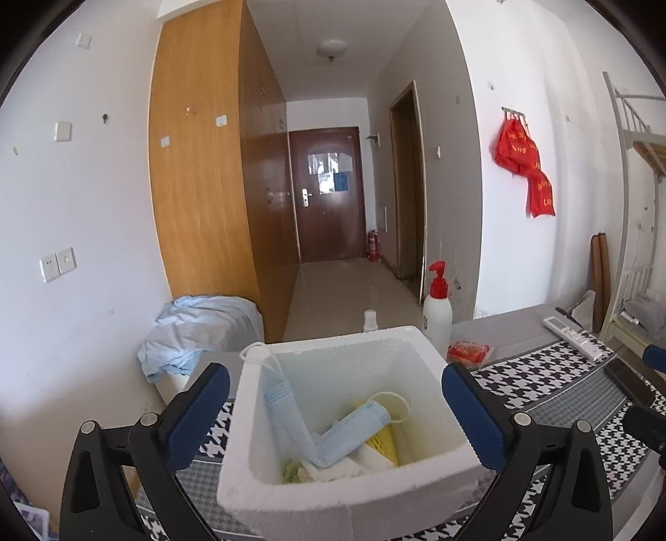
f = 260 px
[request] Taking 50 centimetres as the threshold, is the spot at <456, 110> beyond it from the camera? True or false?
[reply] true
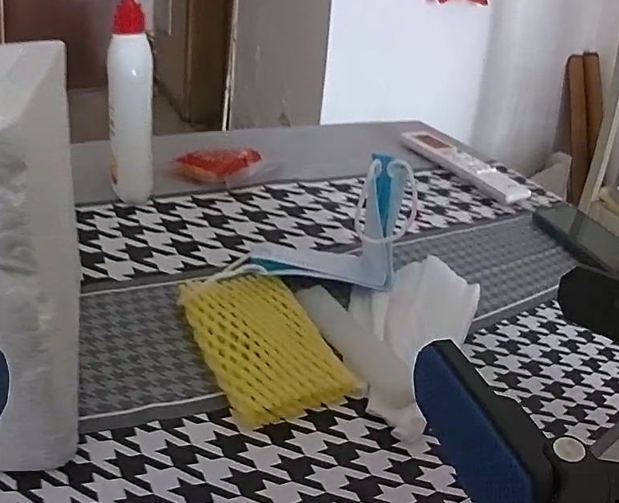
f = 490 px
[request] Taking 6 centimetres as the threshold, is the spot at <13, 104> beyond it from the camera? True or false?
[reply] true
